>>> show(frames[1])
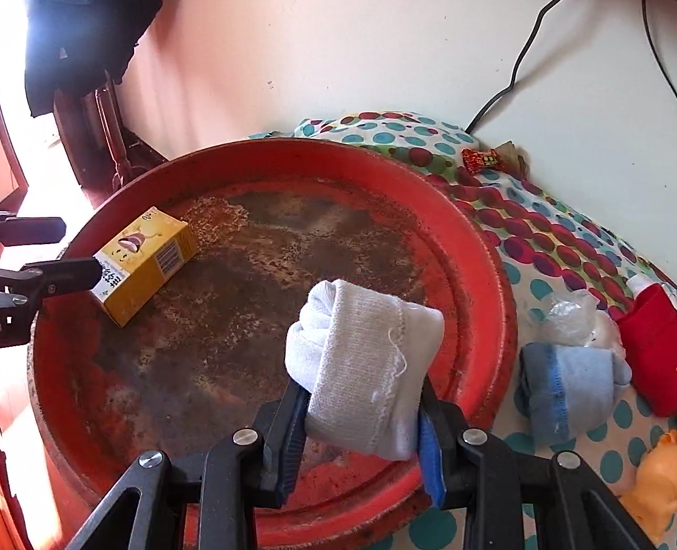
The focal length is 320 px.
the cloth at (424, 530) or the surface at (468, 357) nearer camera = The cloth at (424, 530).
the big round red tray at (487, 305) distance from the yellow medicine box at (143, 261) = 22.4 cm.
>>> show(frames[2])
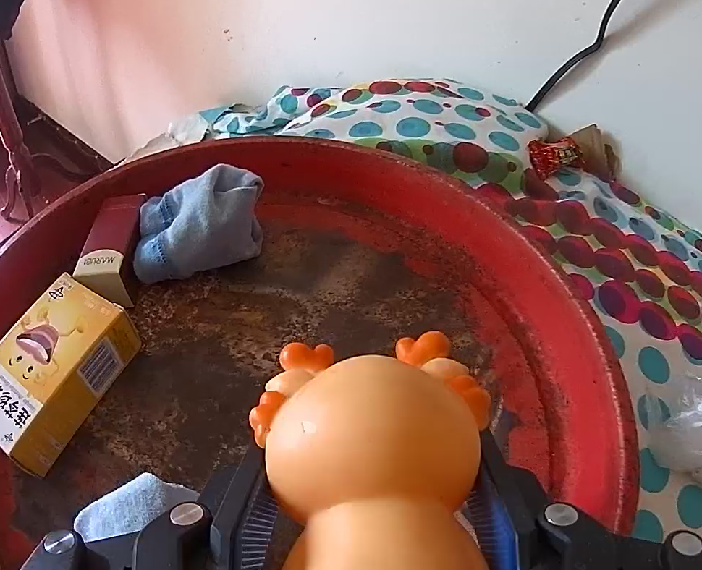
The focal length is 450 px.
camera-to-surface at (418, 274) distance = 24.3 cm.
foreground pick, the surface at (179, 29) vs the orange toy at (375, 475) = The orange toy at (375, 475).
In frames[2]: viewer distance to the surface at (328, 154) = 26.3 cm.
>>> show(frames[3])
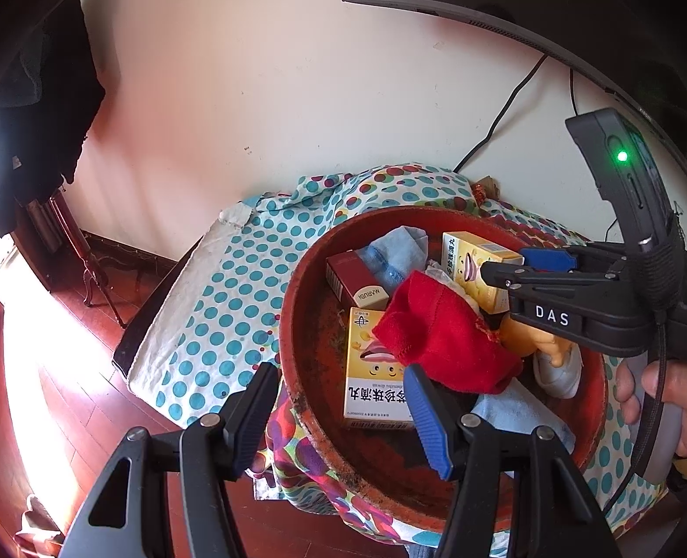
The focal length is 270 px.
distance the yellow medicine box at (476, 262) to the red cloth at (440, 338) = 8.9 cm.
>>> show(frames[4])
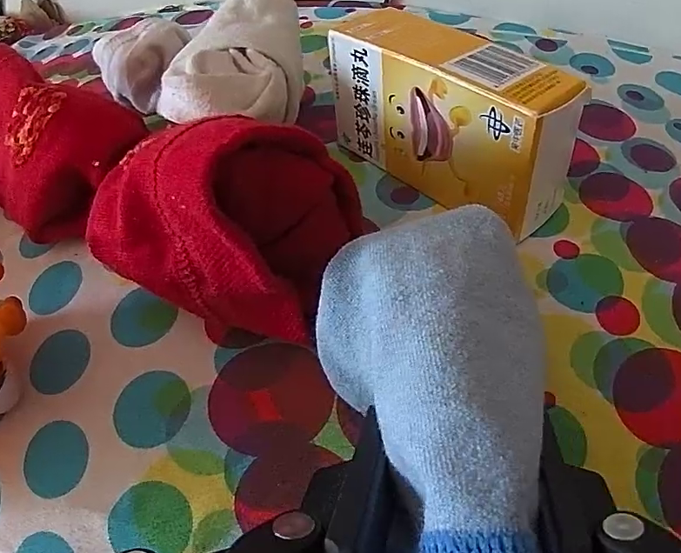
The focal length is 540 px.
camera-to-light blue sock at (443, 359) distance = 9.1 cm.
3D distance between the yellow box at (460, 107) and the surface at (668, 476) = 11.6 cm.
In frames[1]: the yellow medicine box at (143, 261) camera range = 18.9 cm.
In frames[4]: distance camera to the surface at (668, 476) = 10.7 cm.
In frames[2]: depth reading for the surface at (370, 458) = 8.1 cm.
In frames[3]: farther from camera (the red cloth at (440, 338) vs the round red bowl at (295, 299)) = The round red bowl.
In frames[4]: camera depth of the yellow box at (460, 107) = 14.6 cm.
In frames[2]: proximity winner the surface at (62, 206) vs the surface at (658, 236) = The surface at (62, 206).
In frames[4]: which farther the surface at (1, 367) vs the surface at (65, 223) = The surface at (65, 223).
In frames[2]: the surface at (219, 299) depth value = 22.5 cm.
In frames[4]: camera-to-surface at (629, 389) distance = 12.5 cm.
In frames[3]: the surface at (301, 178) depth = 51.7 cm.
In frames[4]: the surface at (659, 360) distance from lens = 12.9 cm.
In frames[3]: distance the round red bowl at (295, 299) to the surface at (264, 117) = 46.4 cm.
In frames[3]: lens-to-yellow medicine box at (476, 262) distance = 21.0 cm.
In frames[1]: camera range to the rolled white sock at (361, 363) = 8.9 cm.
